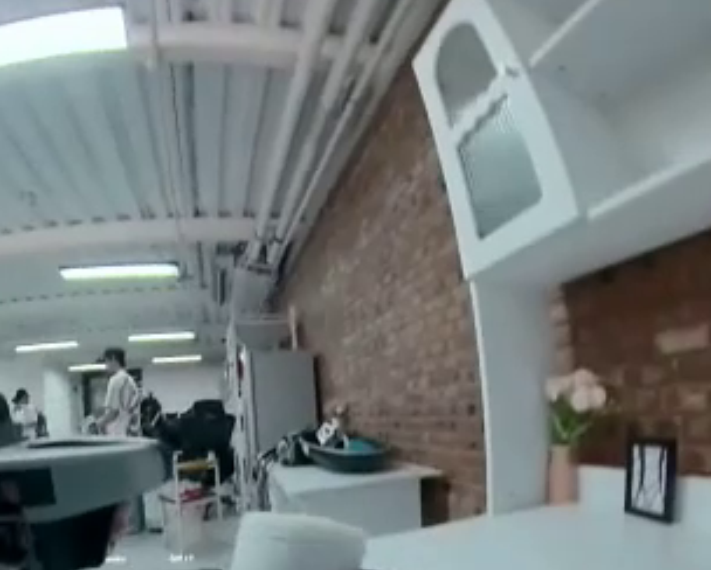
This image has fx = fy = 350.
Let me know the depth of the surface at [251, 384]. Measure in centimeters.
The depth of the surface at [251, 384] is 269.1 centimeters.
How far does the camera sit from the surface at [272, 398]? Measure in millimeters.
The z-distance from the camera to the surface at [272, 398] is 2720 millimeters.
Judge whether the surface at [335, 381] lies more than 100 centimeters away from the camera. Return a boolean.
True
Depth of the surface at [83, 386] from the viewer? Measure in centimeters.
Relative to the camera, the surface at [83, 386] sits at a depth of 429.9 centimeters.
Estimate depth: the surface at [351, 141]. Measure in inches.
The camera sees the surface at [351, 141] at a depth of 92.3 inches.
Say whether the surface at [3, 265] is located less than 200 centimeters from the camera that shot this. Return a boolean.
False
